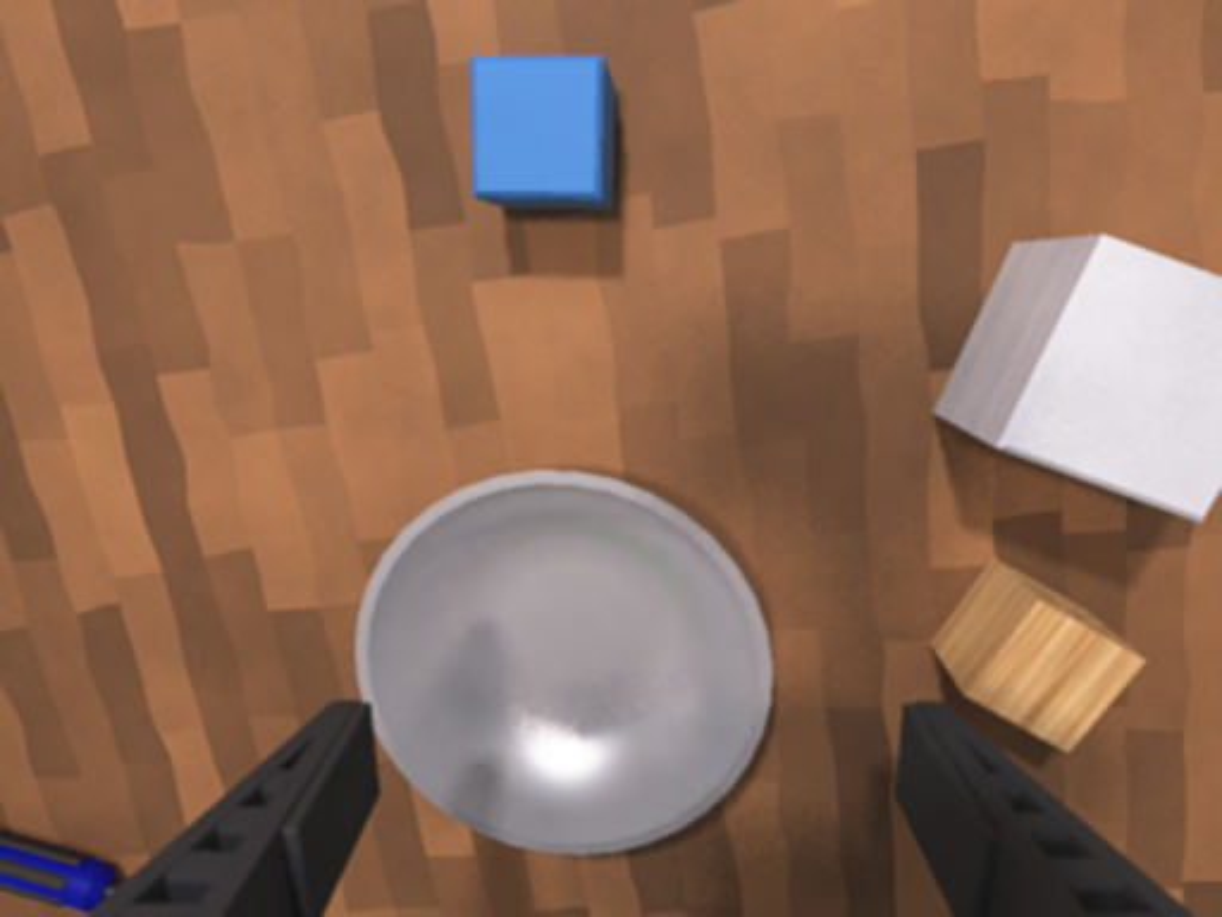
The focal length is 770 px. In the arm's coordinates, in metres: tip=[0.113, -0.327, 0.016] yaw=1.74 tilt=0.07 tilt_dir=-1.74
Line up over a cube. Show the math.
Cube: at (1034, 655)
Where the gripper would land: (653, 584)
Offset right in the image ≈ 0.083 m
Offset up in the image ≈ -0.005 m
Image right, in the arm's axes = (cos(yaw), sin(yaw)) = (cos(1.74), sin(1.74)) = (-0.168, 0.986)
Image up, in the arm's axes = (-sin(yaw), cos(yaw)) = (-0.986, -0.168)
Move = offset right × image right + offset up × image up = 0.083 × (-0.168, 0.986) + (-0.005) × (-0.986, -0.168) = (-0.009, 0.083) m
Goal = tip + move = (0.113, -0.327) + (-0.009, 0.083) = (0.104, -0.244) m
Distance to move = √((-0.009)² + 0.083²) = 0.083 m
Lined up before moving (within 0.02 m)? 0.083 ≥ 0.02, so no
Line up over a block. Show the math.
Block: at (1099, 368)
Where the gripper would land: (653, 584)
Offset right in the image ≈ 0.082 m
Offset up in the image ≈ 0.058 m
Image right, in the arm's axes = (cos(yaw), sin(yaw)) = (cos(1.74), sin(1.74)) = (-0.168, 0.986)
Image up, in the arm's axes = (-sin(yaw), cos(yaw)) = (-0.986, -0.168)
Move = offset right × image right + offset up × image up = 0.082 × (-0.168, 0.986) + 0.058 × (-0.986, -0.168) = (-0.071, 0.071) m
Goal = tip + move = (0.113, -0.327) + (-0.071, 0.071) = (0.042, -0.256) m
Distance to move = √((-0.071)² + 0.071²) = 0.100 m
Lined up before moving (within 0.02 m)? 0.100 ≥ 0.02, so no
